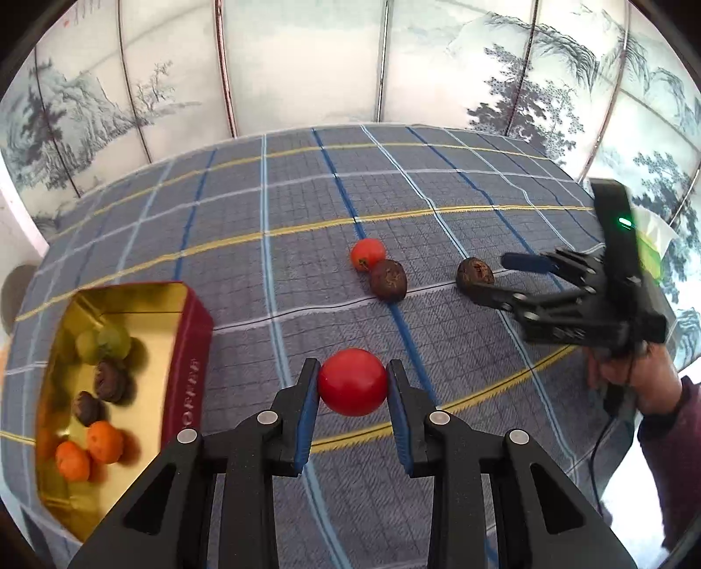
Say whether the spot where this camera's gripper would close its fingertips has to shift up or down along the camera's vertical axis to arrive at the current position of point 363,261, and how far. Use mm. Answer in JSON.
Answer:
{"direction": "up", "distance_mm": 66}

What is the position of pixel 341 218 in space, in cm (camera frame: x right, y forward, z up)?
(-1.2, 30.1, 9.0)

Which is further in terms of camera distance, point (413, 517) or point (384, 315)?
point (384, 315)

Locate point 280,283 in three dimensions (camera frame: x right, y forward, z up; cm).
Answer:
(-6.6, 24.4, 1.2)

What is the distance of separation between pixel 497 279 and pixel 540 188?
32.6cm

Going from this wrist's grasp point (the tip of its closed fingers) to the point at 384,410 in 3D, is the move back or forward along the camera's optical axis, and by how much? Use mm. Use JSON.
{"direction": "forward", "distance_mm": 50}

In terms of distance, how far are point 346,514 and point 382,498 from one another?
0.027m

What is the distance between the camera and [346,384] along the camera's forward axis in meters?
0.101

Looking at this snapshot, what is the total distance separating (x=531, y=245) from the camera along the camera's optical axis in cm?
29.5

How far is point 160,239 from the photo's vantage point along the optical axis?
0.281 m

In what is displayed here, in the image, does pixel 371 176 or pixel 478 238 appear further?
pixel 371 176

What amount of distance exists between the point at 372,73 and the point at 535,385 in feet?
3.026

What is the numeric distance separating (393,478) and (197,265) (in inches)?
10.62

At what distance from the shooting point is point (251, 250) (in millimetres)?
269

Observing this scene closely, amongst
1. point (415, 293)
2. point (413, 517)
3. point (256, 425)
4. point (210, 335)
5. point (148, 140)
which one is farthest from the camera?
point (148, 140)

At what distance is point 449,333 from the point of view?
0.219m

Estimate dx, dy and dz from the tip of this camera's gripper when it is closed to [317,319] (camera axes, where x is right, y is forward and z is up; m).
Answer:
(-0.028, 0.092, 0.016)

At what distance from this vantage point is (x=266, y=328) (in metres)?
0.217

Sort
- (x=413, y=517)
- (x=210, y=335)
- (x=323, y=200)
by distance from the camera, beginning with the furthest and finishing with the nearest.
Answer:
(x=323, y=200), (x=210, y=335), (x=413, y=517)

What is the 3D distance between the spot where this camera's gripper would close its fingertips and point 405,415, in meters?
0.056

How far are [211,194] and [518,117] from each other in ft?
3.409

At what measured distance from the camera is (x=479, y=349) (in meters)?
0.211

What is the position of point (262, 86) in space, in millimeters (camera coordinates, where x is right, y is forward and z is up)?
(-274, 607, 650)

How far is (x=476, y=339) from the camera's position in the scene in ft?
0.709

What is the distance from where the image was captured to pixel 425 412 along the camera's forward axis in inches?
3.10

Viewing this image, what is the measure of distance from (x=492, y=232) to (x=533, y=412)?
22.3cm

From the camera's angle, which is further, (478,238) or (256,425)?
(478,238)
